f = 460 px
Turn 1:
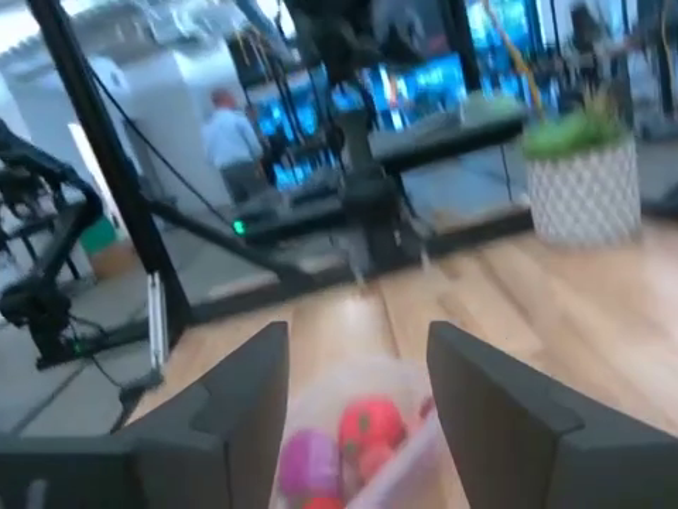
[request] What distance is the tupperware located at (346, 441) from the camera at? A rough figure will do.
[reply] ~33 cm
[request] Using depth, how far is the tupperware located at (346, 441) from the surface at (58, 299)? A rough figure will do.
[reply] ~64 cm
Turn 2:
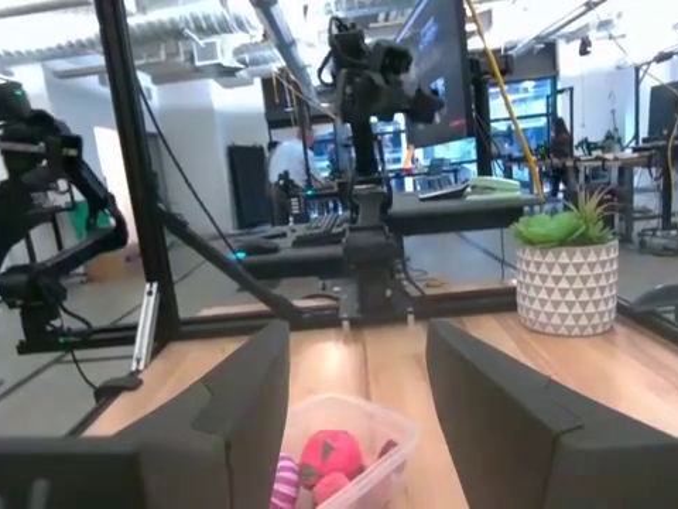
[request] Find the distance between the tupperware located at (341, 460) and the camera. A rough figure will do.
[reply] ~36 cm
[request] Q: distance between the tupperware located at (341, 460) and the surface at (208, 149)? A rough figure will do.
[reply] ~476 cm
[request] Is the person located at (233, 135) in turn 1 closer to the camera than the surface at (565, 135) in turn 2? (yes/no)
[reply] Yes
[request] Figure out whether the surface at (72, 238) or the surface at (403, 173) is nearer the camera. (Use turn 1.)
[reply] The surface at (72, 238)
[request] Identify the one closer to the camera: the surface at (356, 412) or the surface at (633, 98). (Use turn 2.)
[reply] The surface at (356, 412)
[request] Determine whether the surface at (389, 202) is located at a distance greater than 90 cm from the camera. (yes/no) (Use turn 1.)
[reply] No
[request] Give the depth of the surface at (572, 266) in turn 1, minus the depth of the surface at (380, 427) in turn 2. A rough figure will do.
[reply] 18 cm
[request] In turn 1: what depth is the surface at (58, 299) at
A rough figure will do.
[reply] ~75 cm
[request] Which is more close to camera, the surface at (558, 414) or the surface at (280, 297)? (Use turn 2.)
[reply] The surface at (558, 414)
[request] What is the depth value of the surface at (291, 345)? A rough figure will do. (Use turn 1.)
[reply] ~60 cm
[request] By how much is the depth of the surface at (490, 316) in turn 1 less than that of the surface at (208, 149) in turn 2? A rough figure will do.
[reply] 421 cm
